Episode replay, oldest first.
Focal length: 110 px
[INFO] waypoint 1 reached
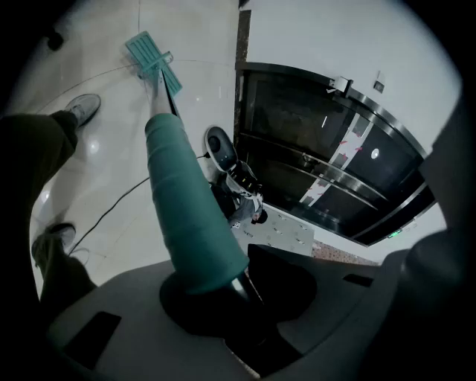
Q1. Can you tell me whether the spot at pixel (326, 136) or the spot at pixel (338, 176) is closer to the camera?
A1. The spot at pixel (326, 136)

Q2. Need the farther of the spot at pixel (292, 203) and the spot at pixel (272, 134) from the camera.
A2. The spot at pixel (292, 203)

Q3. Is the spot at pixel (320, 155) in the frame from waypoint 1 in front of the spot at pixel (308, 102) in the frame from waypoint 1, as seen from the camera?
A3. No

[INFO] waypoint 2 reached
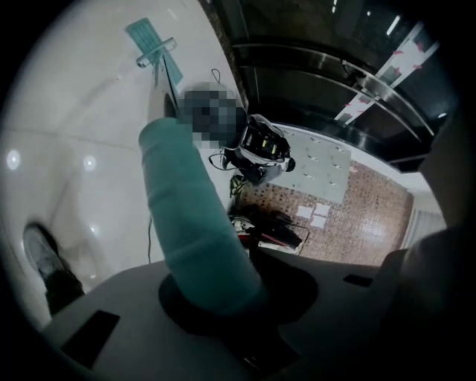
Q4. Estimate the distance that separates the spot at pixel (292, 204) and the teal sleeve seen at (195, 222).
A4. 2.13 m

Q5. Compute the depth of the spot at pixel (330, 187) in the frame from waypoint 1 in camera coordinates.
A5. 1.54 m

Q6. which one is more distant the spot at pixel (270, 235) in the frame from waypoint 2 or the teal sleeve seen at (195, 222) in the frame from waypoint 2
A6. The spot at pixel (270, 235) in the frame from waypoint 2

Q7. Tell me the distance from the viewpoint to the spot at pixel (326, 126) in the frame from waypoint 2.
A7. 1.30 m

